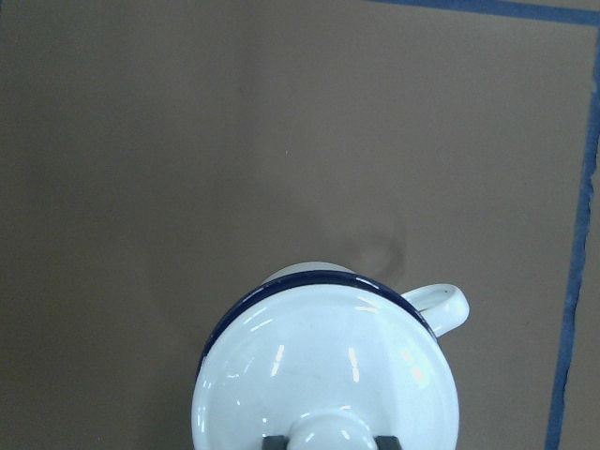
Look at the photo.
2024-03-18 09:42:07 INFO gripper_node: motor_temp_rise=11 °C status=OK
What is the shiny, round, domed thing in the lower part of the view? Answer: It looks like a white lid with a knob in the middle.
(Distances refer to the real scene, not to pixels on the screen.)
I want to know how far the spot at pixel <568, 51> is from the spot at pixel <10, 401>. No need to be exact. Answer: Somewhere around 435 mm.
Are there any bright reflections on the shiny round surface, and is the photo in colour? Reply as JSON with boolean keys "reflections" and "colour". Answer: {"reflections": true, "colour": true}
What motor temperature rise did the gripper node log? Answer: The gripper node logged a motor temperature rise of 11 °C.
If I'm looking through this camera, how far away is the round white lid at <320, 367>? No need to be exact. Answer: 150 mm from the camera.
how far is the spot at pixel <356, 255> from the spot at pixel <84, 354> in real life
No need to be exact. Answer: About 192 mm, straight-line.
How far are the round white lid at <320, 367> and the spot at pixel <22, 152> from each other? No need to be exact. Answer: My estimate is 252 mm.
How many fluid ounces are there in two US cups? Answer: There are 16 US fluid ounces in two US cups.
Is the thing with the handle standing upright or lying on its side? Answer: Standing upright
